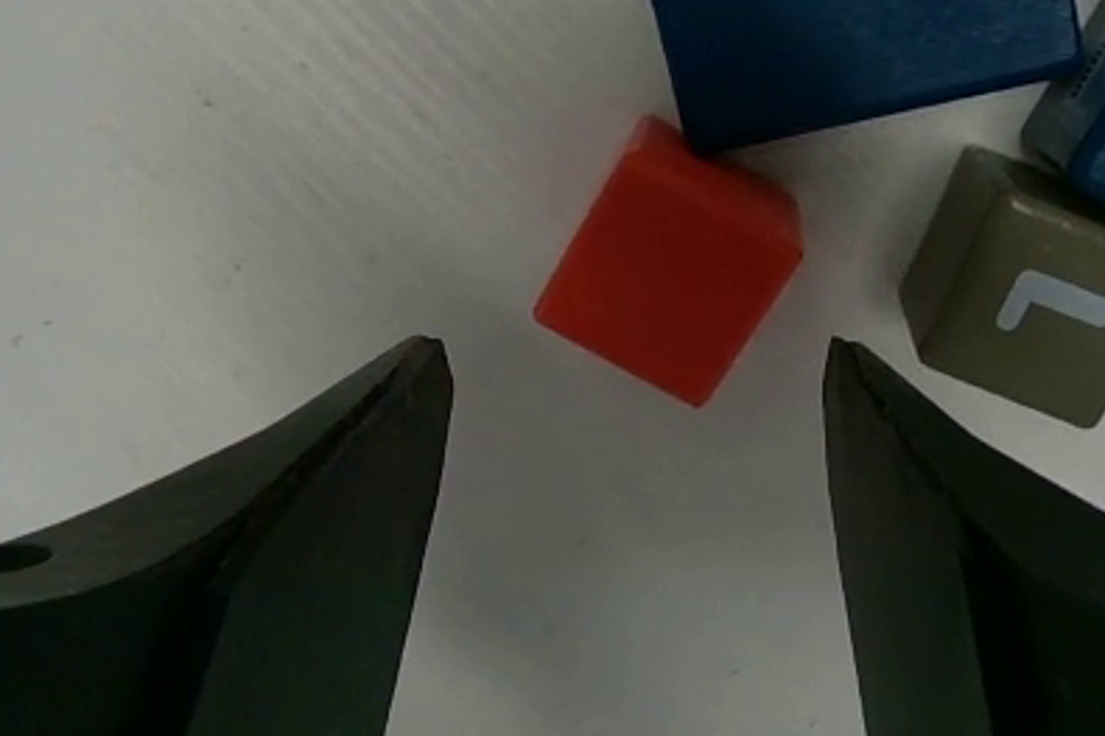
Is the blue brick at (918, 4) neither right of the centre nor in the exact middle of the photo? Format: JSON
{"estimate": "no"}
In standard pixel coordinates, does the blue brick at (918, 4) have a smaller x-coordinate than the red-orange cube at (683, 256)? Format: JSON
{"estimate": "no"}
